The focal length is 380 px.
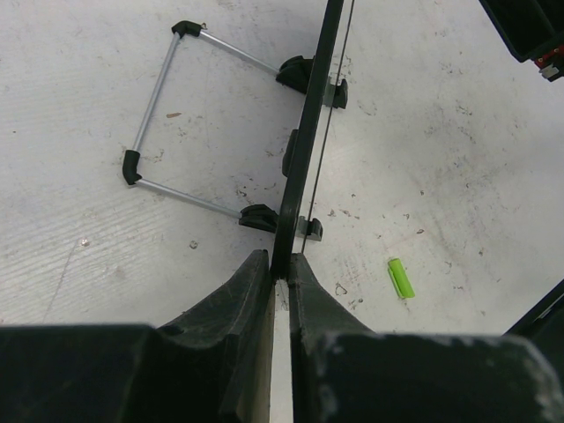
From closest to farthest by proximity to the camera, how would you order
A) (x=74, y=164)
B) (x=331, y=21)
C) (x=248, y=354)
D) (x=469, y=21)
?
1. (x=248, y=354)
2. (x=331, y=21)
3. (x=74, y=164)
4. (x=469, y=21)

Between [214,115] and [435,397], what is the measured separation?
328 mm

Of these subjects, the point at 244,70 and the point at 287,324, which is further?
the point at 244,70

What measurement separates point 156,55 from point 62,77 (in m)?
0.07

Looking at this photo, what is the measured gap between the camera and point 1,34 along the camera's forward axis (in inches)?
10.98

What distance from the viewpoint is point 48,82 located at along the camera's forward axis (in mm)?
285

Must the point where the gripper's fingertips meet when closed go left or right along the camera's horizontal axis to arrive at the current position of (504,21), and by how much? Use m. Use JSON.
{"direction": "right", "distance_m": 0.133}

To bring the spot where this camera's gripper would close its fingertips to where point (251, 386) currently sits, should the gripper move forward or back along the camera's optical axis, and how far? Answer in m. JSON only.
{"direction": "back", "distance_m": 0.069}

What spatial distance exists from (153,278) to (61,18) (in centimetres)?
21.2

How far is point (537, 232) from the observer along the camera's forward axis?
1.632ft

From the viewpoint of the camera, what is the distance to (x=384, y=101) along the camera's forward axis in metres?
0.42

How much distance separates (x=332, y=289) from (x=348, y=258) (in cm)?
3.4

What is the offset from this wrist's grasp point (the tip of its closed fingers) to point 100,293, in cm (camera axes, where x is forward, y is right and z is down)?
(12.5, -12.8, 3.9)

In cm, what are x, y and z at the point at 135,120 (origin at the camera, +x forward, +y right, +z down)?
(30.7, -11.6, -7.2)

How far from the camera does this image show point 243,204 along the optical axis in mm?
331

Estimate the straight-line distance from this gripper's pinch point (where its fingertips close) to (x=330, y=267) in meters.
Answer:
0.21

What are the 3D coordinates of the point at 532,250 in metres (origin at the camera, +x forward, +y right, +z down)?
(0.487, 0.330, 0.052)

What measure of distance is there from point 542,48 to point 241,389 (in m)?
0.25

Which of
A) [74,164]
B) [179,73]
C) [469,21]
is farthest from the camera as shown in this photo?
[469,21]

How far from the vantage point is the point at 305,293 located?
3.87 inches

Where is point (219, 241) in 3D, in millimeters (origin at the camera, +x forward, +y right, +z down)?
(317, -51, 25)

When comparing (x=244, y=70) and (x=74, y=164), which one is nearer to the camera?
(x=74, y=164)

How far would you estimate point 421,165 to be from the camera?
0.43m

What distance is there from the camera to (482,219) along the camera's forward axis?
0.46 m

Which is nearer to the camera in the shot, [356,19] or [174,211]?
[174,211]

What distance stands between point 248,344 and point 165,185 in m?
0.25

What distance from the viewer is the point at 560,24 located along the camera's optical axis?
20.1 cm
